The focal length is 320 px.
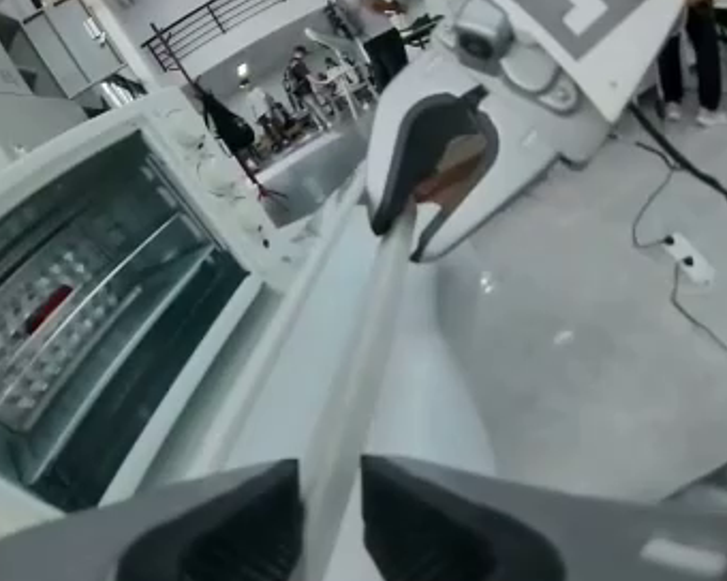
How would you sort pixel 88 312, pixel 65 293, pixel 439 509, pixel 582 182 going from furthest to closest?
1. pixel 582 182
2. pixel 88 312
3. pixel 65 293
4. pixel 439 509

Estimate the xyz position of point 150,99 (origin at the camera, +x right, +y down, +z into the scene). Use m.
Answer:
(-0.217, -0.205, 0.268)

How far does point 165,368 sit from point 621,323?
1121 mm

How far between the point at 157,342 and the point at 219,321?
71mm

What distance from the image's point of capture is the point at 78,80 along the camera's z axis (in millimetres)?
770

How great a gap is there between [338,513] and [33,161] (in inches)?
12.23

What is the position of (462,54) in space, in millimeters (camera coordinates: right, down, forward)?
(53, -119, 143)

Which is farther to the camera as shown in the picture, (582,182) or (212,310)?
(582,182)

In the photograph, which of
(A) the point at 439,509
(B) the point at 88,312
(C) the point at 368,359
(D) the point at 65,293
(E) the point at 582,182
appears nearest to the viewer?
(A) the point at 439,509

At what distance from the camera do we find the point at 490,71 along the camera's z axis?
0.468 feet

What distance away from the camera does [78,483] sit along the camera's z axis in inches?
6.92

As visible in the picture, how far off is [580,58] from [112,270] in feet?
1.85

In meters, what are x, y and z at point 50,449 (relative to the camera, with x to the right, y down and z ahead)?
(-0.234, 0.121, 0.162)

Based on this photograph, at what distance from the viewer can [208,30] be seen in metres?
4.51

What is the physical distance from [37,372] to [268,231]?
36.9 cm

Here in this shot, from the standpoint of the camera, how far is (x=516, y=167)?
0.16 meters

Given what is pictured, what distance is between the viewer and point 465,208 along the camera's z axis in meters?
0.17

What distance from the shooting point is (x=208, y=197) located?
326 mm

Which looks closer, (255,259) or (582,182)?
(255,259)

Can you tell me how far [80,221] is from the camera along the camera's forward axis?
36.4cm

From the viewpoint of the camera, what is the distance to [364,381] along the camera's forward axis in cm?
12.2

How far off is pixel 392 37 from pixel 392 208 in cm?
298.3
